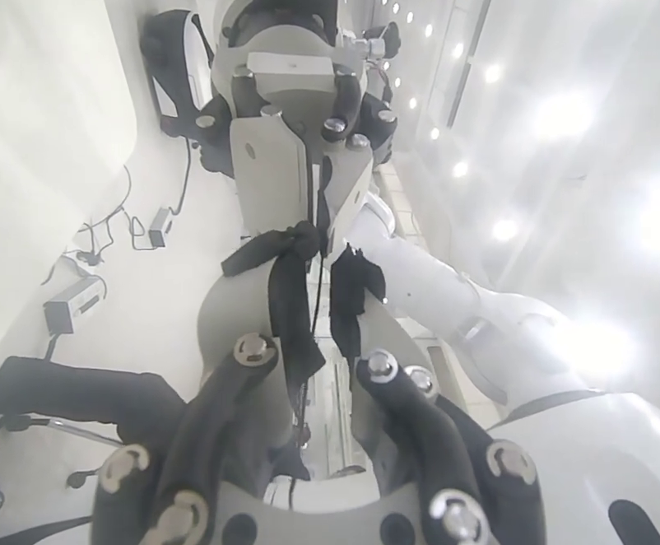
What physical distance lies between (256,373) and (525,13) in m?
5.864

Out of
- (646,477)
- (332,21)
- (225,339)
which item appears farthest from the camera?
(646,477)

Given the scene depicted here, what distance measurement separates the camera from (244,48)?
17.9cm

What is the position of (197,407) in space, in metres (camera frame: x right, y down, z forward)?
(-0.029, 0.030, 0.080)

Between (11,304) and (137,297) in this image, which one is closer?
(11,304)

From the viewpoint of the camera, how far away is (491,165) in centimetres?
499.7

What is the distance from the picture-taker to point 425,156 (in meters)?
6.160

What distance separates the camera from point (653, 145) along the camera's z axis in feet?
10.963

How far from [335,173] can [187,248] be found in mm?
2989

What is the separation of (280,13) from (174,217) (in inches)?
104.22

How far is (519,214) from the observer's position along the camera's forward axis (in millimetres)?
4646

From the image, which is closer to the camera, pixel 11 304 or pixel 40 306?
pixel 11 304

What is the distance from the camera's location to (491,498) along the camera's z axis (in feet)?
0.222

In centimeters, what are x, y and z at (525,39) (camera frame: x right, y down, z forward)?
(236.1, -281.1, 444.6)

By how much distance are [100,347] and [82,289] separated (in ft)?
1.238

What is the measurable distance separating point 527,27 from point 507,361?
542.3 centimetres

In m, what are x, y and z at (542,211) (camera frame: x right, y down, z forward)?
(2.517, -0.728, 4.359)

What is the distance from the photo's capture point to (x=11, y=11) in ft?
1.016

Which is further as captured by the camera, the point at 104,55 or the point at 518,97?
the point at 518,97

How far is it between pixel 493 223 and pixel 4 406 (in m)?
5.166

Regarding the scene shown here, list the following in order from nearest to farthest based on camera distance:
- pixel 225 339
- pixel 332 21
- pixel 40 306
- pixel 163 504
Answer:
pixel 163 504 → pixel 225 339 → pixel 332 21 → pixel 40 306

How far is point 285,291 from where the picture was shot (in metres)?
0.109

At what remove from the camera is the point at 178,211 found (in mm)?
2649
